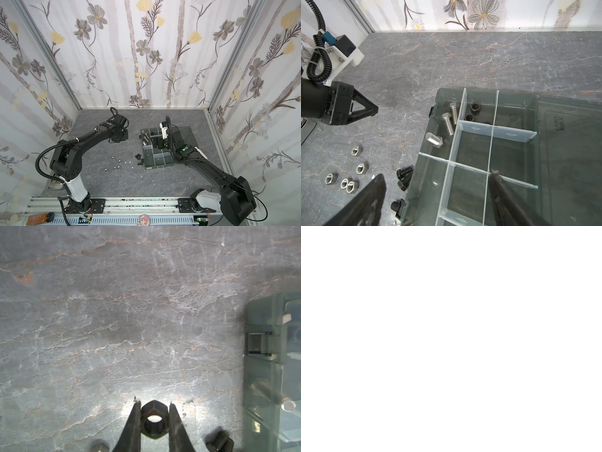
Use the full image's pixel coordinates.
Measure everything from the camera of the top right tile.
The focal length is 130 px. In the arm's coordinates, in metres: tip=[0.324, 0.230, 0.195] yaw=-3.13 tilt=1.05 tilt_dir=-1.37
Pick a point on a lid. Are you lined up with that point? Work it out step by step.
Lid: at (573, 146)
Where the gripper would land, going straight down: (464, 189)
Error right in the image ≈ 0.194 m
Error up in the image ≈ 0.060 m
Image right, in the arm's axes = (cos(yaw), sin(yaw)) = (cos(-3.13), sin(-3.13)) = (-1.000, -0.012)
Image up, in the arm's axes = (-sin(yaw), cos(yaw)) = (0.012, -1.000)
Move = error right × image right + error up × image up = 0.194 × (-1.000, -0.012) + 0.060 × (0.012, -1.000) = (-0.193, -0.062) m
New position = tip + move = (0.324, 0.230) + (-0.193, -0.062) = (0.131, 0.168) m
Distance to move = √((-0.193)² + (-0.062)²) = 0.203 m
Lined up (within 0.02 m)? 0.203 ≥ 0.02, so no
